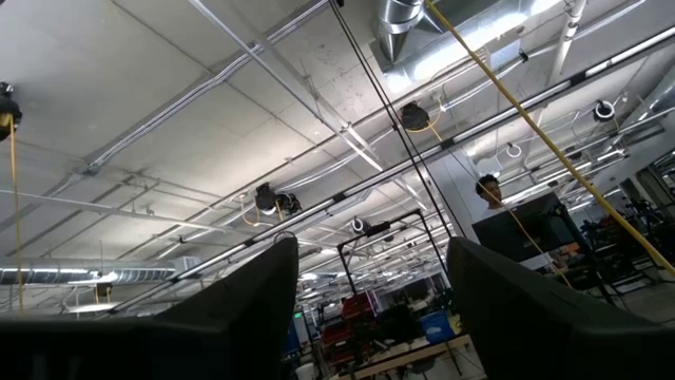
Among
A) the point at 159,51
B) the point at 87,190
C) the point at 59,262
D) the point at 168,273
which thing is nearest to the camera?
the point at 159,51

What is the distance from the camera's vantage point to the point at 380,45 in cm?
261.5

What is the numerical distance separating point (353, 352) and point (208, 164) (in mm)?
2090

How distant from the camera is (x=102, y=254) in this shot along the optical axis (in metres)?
3.911

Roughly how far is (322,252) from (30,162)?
3.346m

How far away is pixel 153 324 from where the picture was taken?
38 mm

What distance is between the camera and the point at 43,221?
3.002 m

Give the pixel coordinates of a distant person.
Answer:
(487, 190)

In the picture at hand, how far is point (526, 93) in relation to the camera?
13.577 ft

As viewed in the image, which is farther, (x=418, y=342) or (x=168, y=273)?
(x=168, y=273)

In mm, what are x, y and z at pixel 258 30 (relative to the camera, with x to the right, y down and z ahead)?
(-496, -1011, 2126)

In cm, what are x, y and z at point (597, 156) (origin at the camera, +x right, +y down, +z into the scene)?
(358.7, -49.1, 469.2)

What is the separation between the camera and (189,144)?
110.95 inches

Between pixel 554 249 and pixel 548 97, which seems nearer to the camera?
pixel 554 249

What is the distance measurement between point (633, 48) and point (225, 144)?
3600 mm

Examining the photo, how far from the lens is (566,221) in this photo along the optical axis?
2.175m

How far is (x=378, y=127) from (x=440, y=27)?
1.344 meters

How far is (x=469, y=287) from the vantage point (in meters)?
0.090
